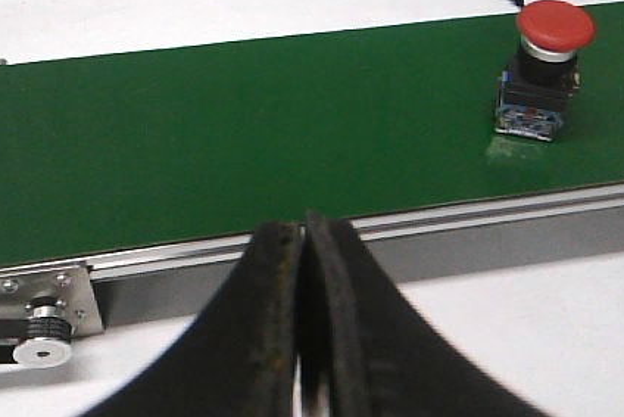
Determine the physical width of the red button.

Roughly 3.7 cm.

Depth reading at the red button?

Estimated at 37.0 cm.

